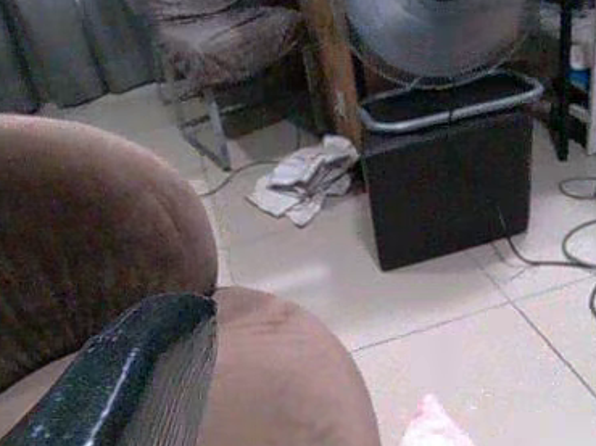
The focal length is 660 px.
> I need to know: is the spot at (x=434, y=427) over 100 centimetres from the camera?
no
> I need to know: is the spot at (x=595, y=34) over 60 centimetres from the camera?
yes
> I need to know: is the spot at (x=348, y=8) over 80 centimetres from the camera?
yes
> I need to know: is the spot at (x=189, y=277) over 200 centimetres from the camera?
no
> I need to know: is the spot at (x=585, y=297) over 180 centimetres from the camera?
no
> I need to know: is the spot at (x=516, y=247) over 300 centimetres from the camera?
no
